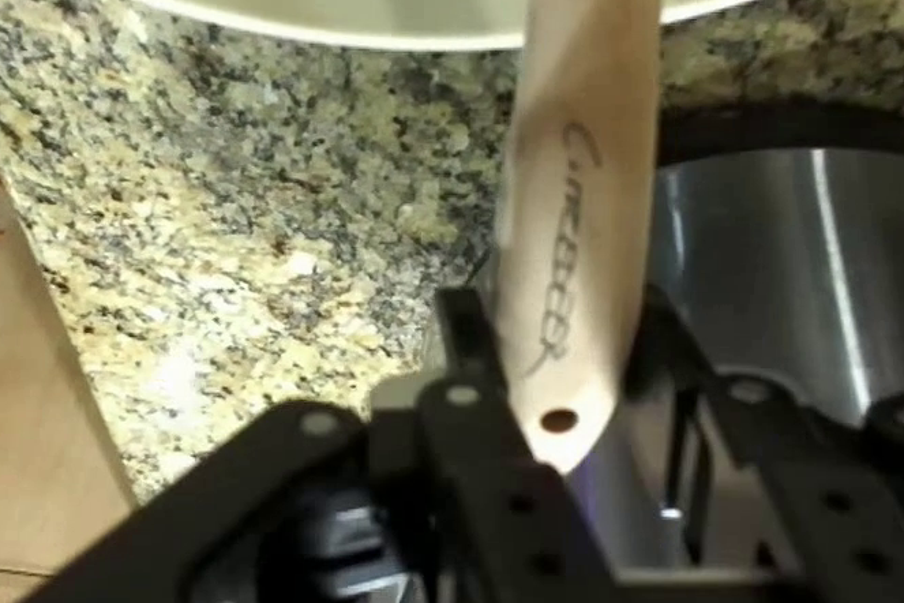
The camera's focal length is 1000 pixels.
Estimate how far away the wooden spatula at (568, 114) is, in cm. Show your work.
Real span ≈ 2.1 cm
Endpoints: (514, 110), (657, 123)
Span in pixels = √((657 - 514)² + (123 - 110)²) = 144 px
Distance from the camera = focal length · real span / span in pixels = 1000 · 2.1 / 144 = 14.6 cm
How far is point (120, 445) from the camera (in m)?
0.628
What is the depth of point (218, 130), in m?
0.396
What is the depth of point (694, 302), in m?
0.289
